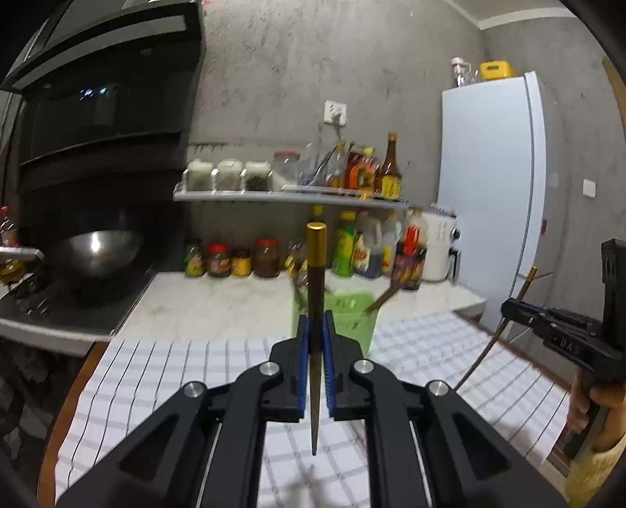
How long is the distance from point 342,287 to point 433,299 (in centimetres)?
31.6

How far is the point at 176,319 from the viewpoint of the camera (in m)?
0.508

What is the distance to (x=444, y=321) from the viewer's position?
0.599 meters

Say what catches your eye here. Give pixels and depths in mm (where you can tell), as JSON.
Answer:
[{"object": "gold cap", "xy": [316, 245]}, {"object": "green slotted utensil basket", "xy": [352, 317], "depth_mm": 359}, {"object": "wok", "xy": [98, 250]}, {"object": "shelf", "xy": [290, 195], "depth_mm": 695}, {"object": "white fridge", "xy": [493, 188], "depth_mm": 708}, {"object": "marble counter", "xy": [219, 301], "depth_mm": 623}]

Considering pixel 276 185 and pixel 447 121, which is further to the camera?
pixel 447 121

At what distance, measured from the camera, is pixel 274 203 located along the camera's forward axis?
0.815 meters

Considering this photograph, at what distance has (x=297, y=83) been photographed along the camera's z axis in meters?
0.696

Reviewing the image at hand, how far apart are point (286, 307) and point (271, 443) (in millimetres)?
405

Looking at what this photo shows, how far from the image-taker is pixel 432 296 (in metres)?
0.769

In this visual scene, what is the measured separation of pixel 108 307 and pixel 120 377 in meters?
0.286

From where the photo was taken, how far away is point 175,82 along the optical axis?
51.7cm

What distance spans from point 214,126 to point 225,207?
0.949 feet

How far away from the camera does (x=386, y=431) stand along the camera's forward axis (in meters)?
0.052

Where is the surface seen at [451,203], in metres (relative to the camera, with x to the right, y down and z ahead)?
(0.622, -0.267, 0.929)

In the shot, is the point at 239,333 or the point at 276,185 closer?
the point at 239,333

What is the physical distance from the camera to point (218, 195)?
0.627 meters

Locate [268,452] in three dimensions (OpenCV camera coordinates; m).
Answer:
(-0.055, 0.240, 0.232)

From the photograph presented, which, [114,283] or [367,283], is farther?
[367,283]
